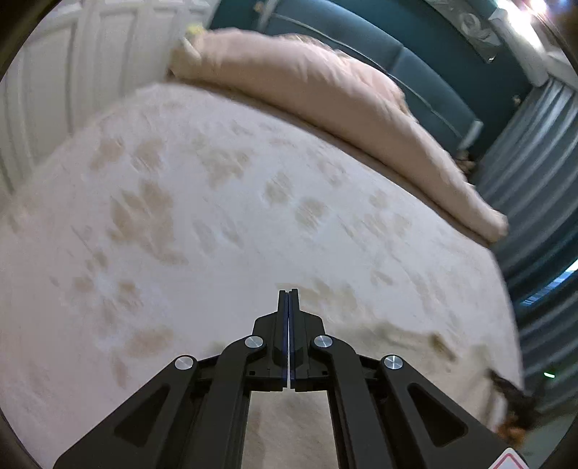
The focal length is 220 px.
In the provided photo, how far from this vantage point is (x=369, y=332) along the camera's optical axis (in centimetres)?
22.6

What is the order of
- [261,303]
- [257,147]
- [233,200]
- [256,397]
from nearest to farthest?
[256,397], [261,303], [233,200], [257,147]

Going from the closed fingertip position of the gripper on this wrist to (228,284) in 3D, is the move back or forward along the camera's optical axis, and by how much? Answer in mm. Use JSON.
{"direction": "forward", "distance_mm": 72}

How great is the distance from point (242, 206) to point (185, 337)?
0.17 meters

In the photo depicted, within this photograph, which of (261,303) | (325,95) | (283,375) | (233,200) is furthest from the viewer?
(325,95)

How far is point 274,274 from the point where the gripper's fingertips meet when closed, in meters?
0.10

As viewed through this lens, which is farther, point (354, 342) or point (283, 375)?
point (354, 342)

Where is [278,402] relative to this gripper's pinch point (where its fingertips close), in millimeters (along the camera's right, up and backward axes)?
(-9, -95, -16)

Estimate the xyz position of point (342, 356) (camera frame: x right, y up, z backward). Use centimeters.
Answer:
(1.8, -3.9, -6.8)

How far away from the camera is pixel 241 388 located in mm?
55

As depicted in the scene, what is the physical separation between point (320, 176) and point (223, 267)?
25.6 centimetres

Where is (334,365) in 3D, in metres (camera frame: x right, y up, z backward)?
(0.014, -0.040, -0.064)

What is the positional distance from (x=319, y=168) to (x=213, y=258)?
0.28 m

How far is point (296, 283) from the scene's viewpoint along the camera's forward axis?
227 mm

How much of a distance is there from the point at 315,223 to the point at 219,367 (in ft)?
0.81

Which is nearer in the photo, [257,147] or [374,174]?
[257,147]

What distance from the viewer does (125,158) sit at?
0.726 ft

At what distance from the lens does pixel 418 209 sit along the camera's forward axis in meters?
0.52

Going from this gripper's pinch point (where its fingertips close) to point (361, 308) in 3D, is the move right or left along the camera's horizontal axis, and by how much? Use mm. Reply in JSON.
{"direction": "right", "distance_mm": 83}

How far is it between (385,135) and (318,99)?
0.22 meters

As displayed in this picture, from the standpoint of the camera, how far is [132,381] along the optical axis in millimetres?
114

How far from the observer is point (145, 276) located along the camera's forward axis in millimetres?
170

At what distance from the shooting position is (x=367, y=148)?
584 millimetres

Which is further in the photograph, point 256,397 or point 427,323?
point 427,323

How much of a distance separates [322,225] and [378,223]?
12.8 cm

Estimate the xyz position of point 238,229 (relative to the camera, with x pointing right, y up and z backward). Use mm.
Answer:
(-57, 14, -243)

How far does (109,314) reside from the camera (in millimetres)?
133
